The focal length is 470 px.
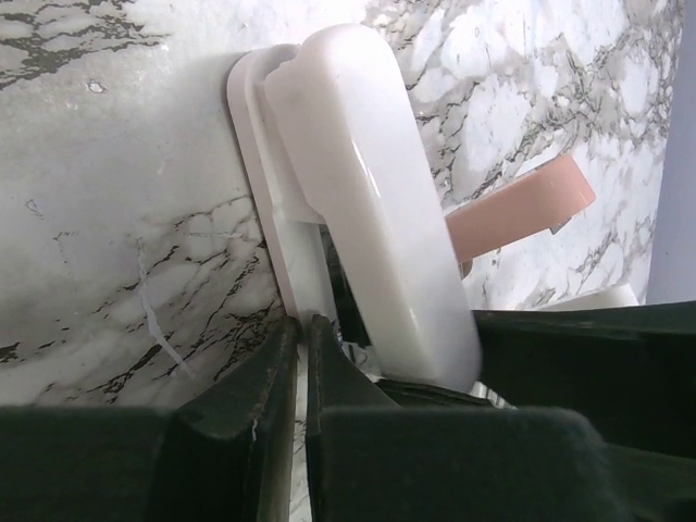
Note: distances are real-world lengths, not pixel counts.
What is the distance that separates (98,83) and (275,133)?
4.2 centimetres

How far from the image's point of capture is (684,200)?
547 millimetres

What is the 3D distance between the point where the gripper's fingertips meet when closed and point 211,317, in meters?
0.030

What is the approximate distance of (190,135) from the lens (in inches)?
4.65

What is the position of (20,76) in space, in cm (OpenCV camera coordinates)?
(-6.5, -3.6, 9.0)

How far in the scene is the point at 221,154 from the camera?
0.125 m

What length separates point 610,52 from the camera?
0.337 metres

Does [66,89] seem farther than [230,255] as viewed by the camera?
No

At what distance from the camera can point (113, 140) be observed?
10.4 cm

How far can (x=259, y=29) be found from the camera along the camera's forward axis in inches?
5.03

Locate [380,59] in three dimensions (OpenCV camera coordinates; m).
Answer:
(0.007, -0.046, 0.108)

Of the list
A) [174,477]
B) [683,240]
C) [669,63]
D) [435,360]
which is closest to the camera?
[174,477]

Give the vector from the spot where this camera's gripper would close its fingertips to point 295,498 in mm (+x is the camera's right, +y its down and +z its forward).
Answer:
(-5, 67, 22)

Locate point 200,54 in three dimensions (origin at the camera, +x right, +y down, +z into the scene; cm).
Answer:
(-3.7, -5.2, 11.6)

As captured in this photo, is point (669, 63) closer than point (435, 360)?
No

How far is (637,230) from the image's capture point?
0.488 meters

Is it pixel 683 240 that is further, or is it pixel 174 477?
pixel 683 240

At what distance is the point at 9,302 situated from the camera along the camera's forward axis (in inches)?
3.71

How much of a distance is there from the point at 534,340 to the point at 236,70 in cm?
10.7

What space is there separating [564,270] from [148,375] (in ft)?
1.011

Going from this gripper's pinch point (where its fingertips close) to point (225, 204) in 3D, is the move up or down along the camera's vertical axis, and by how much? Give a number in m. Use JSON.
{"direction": "up", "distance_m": 0.036}

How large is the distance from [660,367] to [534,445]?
0.101 metres

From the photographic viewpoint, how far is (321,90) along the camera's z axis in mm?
100

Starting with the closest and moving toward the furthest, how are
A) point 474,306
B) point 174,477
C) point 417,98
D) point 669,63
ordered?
point 174,477 → point 417,98 → point 474,306 → point 669,63

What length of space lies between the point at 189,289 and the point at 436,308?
66mm

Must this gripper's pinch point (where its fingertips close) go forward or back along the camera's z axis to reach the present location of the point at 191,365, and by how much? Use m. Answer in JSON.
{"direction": "back", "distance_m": 0.019}

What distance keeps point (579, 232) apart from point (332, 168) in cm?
30.3
